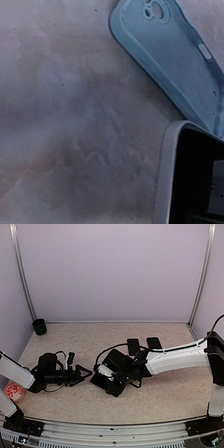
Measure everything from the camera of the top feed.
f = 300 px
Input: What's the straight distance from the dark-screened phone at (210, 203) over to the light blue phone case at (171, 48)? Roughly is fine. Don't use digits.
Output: thirteen centimetres
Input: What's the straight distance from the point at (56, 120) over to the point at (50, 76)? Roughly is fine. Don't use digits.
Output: two centimetres
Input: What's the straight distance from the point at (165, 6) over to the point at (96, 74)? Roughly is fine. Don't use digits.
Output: ten centimetres
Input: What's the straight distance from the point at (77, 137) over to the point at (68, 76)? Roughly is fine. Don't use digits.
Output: three centimetres
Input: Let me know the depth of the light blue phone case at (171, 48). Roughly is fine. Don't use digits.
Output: twenty-three centimetres
